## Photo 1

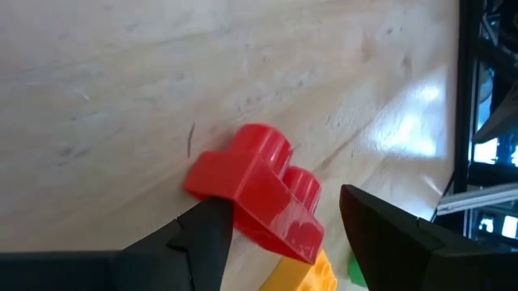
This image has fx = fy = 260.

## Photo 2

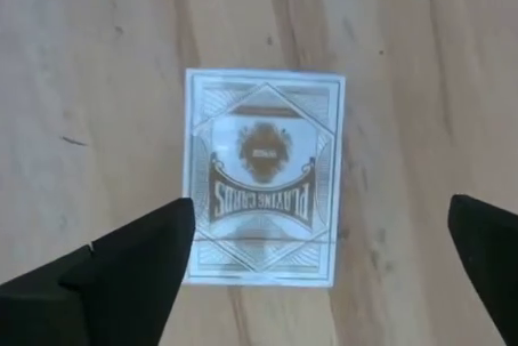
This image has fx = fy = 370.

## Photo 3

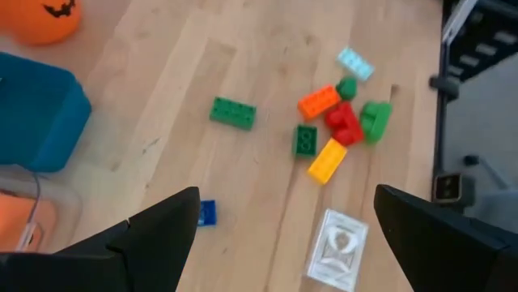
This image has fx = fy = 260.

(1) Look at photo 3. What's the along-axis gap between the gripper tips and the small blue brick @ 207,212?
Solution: About 7.4 inches along the axis.
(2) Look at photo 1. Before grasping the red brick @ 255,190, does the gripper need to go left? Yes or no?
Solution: yes
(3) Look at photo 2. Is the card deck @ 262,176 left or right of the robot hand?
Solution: That's left.
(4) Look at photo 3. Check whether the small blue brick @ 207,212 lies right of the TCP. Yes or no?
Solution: no
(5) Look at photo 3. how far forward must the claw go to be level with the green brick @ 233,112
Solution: Around 11.1 inches to go.
